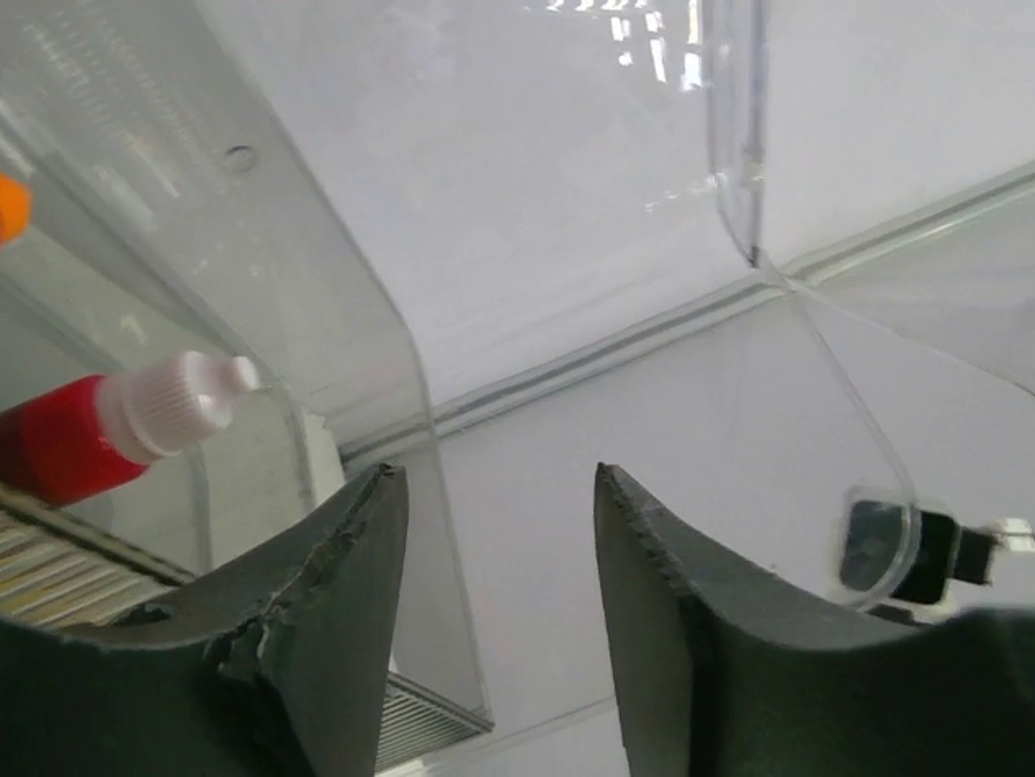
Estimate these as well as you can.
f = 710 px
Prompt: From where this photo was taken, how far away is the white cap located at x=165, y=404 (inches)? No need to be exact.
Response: 5 inches.

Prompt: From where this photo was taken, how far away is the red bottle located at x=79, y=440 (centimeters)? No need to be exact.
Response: That's 12 centimeters.

